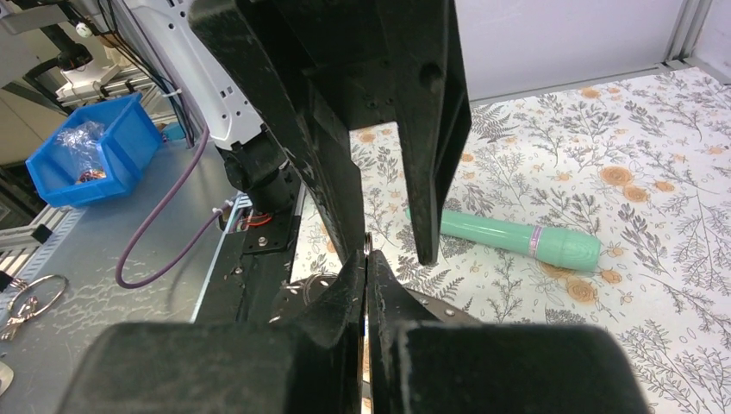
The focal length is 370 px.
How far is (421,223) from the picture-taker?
0.15 meters

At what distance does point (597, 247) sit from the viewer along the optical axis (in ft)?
1.30

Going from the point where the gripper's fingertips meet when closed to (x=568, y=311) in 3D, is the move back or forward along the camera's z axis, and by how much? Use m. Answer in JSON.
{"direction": "forward", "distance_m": 0.246}

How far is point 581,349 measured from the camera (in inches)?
1.26

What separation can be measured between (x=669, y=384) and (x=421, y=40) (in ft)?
1.28

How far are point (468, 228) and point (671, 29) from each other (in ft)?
2.08

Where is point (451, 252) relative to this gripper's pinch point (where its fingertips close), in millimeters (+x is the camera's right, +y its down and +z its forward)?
(107, 35, 335)

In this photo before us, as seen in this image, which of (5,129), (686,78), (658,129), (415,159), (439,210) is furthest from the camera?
(5,129)

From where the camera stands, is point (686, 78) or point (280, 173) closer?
point (280, 173)

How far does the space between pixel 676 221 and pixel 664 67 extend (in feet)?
1.42

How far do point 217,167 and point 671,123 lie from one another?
2.592 feet

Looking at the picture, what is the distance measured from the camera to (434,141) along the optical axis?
140 millimetres

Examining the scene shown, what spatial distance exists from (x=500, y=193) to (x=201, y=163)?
1.929 ft

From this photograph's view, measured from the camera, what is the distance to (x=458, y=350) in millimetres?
32

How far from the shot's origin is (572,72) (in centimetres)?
77.2

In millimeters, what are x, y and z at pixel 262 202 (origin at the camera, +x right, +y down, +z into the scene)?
(-164, -14, 576)

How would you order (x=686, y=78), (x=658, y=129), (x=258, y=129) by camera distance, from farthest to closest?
(x=686, y=78)
(x=658, y=129)
(x=258, y=129)

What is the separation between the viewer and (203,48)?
0.42 m

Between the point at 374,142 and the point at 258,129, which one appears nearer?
the point at 258,129

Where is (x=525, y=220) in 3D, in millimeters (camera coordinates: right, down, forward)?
(208, 12, 495)

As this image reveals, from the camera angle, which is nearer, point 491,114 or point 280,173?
point 280,173

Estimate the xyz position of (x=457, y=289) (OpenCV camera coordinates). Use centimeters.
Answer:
(10.5, 9.3, 44.4)

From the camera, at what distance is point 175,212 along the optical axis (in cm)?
66.7

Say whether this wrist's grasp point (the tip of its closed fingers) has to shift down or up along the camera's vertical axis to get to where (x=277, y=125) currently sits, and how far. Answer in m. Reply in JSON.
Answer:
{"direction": "up", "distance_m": 0.052}

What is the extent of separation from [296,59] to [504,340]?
139 mm

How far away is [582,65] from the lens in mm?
762

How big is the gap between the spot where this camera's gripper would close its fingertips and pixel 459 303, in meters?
0.31
